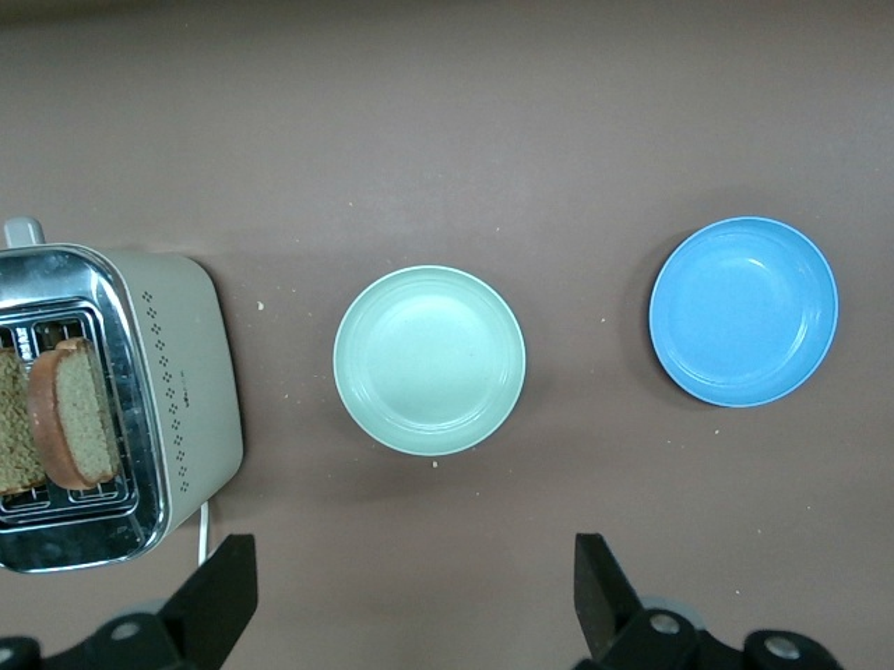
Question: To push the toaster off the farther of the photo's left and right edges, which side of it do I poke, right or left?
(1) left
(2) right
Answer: 1

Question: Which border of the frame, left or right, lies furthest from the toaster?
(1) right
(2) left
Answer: 1

